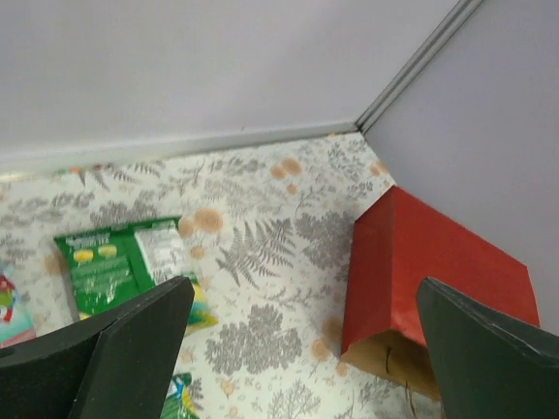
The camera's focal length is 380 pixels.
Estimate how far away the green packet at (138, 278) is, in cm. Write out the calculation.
Actual size ≈ 12.4 cm
Endpoints: (75, 300), (189, 262)
Size in pixels = √((189 - 75)² + (300 - 262)²) = 120 px
Depth = focal length · actual size / size in pixels = 380 · 12.4 / 120 = 39.3 cm
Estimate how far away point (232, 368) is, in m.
0.443
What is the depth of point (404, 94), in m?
0.844
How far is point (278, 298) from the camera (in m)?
0.526
